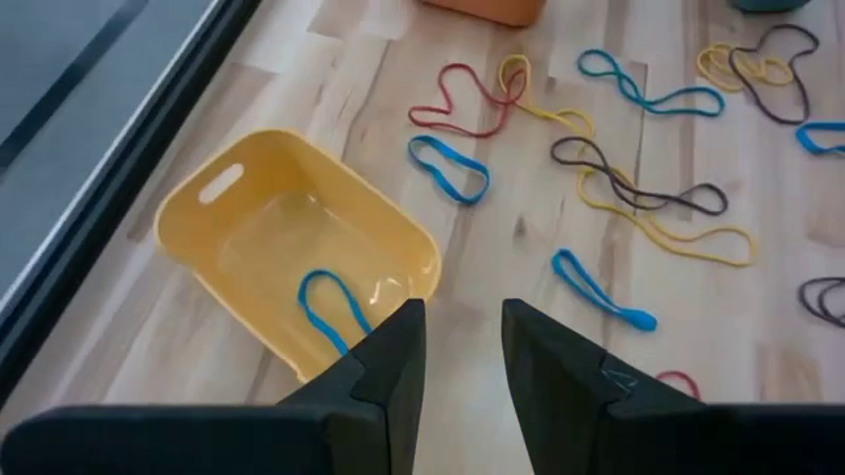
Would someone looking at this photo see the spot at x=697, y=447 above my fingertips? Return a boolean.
False

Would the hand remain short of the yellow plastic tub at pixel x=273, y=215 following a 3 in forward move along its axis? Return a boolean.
True

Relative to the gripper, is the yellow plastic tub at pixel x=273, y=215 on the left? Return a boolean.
True

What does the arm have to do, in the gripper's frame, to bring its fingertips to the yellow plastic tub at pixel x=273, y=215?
4.7 in left; 1.2 in down; 7.7 in forward

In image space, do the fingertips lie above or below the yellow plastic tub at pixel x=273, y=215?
Below

